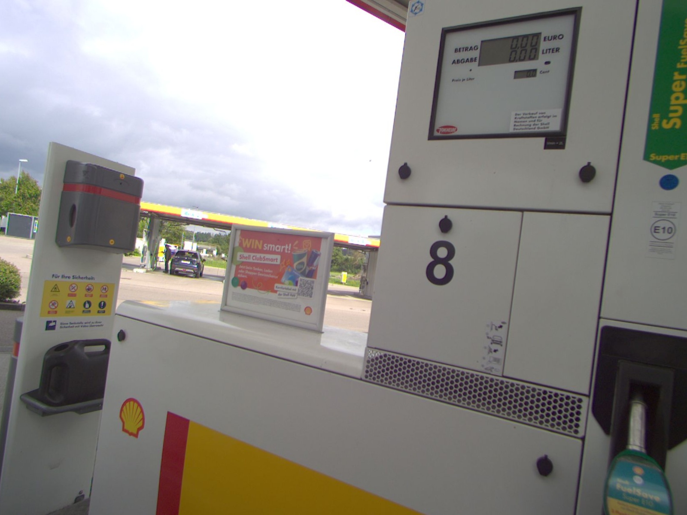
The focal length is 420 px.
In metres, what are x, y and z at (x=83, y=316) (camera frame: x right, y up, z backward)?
(-5.06, -1.10, -8.06)

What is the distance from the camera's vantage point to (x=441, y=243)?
26394 mm

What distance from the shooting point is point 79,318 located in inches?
309

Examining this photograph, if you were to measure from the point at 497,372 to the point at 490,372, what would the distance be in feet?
0.57

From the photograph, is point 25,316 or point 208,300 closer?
point 25,316

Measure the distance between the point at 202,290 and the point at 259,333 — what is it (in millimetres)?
10491

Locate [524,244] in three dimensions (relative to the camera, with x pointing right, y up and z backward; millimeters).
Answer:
(10474, 715, -24958)

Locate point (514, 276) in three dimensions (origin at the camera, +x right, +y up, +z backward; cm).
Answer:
(1104, -119, -2770)

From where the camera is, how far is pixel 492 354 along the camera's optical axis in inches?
422

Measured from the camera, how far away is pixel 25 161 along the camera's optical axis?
4586cm

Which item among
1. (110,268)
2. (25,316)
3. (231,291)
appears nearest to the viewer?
(110,268)

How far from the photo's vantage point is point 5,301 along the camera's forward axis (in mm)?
8060

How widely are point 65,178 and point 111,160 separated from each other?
0.23m

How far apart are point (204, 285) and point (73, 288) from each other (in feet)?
26.0

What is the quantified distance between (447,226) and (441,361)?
24578mm

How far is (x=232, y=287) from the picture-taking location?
2204cm

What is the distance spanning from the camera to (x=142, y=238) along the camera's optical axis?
2058mm

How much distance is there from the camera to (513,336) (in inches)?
717

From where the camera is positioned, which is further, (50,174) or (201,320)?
(201,320)

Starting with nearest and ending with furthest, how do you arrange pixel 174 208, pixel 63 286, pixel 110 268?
pixel 110 268 < pixel 63 286 < pixel 174 208

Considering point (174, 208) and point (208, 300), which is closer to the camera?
point (208, 300)

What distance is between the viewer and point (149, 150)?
80.9 inches

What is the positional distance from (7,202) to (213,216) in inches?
1304
